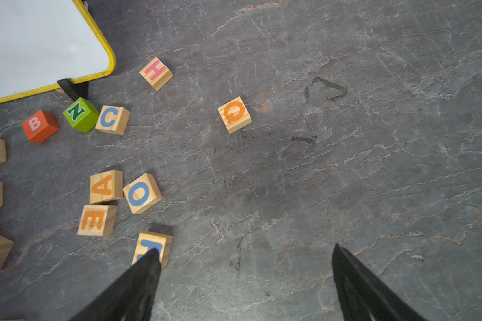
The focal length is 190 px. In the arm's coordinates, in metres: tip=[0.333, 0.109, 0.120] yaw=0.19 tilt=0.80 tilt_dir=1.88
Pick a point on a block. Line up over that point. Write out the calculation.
Block: pixel (105, 186)
Where the gripper would land: (259, 241)
Gap right in the image ~ -0.170 m
Gap up in the image ~ 0.051 m
Image right, in the arm's axes = (cos(yaw), sin(yaw)) = (cos(0.19), sin(0.19)) = (0.982, 0.189)
Image up, in the arm's axes = (-sin(yaw), cos(yaw)) = (-0.189, 0.982)
Move = gap right * image right + gap up * image up = -0.170 * (0.982, 0.189) + 0.051 * (-0.189, 0.982) = (-0.177, 0.018) m
Goal = tip + move = (0.333, 0.109) + (-0.177, 0.018) = (0.156, 0.127) m
Distance to move = sqrt((-0.177)**2 + 0.018**2) = 0.178 m
Lined up to begin with (within 0.02 m)? 0.178 >= 0.02, so no
